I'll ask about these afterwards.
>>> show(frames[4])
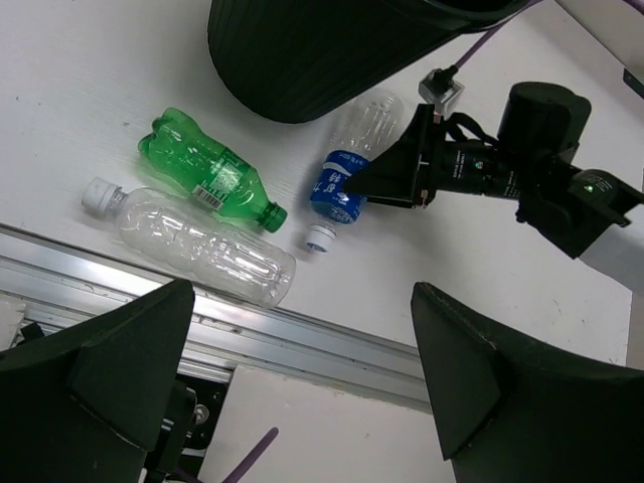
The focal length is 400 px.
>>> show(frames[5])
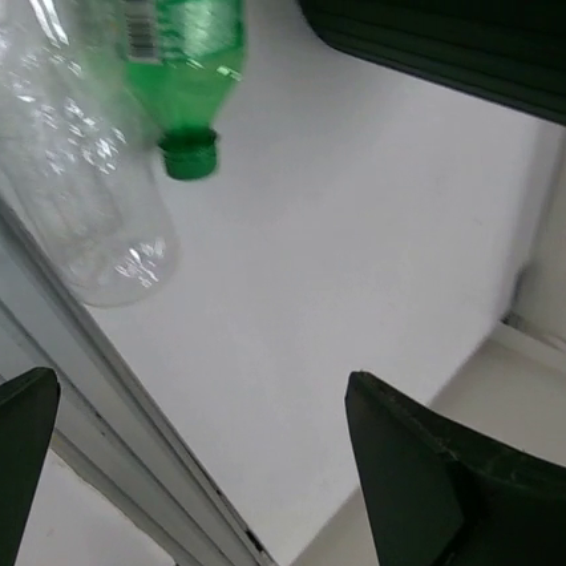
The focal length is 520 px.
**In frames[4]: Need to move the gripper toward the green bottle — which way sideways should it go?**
Left.

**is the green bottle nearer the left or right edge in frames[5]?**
Left.

